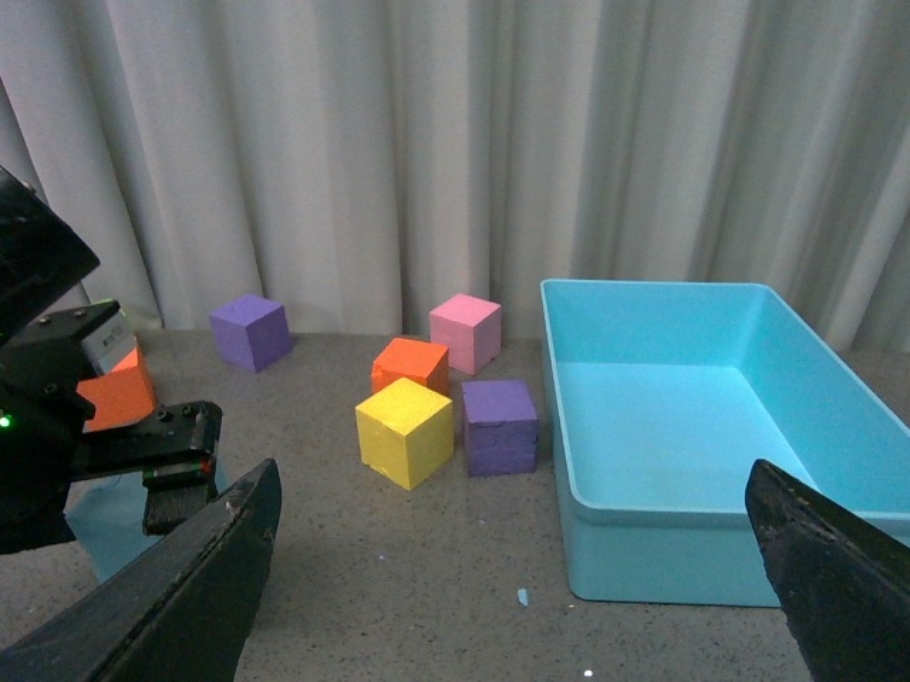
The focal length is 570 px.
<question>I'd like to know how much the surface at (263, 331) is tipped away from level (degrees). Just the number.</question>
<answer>87</answer>
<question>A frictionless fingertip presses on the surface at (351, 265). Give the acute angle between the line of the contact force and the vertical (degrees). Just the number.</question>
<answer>86</answer>
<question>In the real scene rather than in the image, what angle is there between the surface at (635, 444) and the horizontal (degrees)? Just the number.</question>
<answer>0</answer>
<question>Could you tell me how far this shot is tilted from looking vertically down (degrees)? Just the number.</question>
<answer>60</answer>
